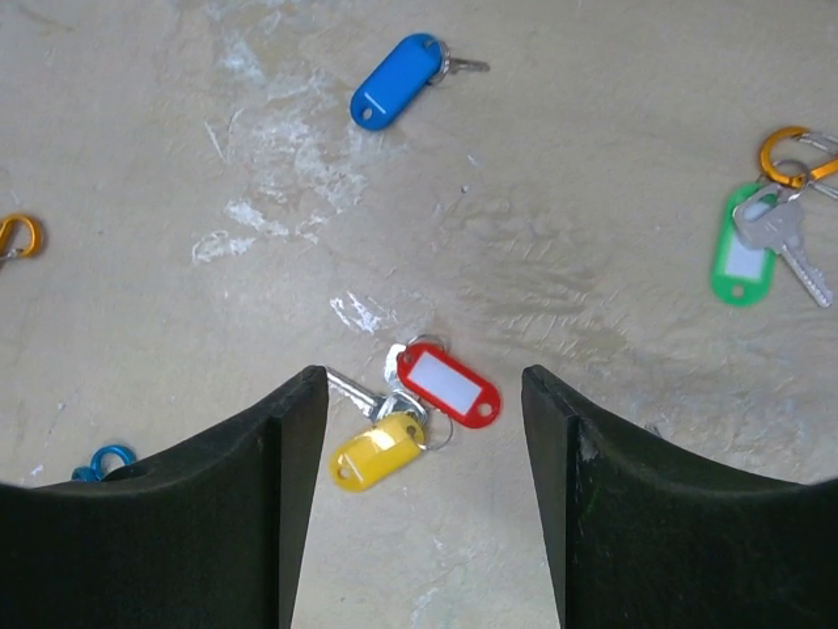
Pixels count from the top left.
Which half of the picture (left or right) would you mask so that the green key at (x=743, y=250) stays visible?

left

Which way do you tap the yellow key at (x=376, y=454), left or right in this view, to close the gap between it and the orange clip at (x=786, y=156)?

right

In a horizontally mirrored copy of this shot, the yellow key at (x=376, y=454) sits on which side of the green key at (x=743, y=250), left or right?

right

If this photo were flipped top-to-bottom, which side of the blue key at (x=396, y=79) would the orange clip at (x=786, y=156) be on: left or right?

right

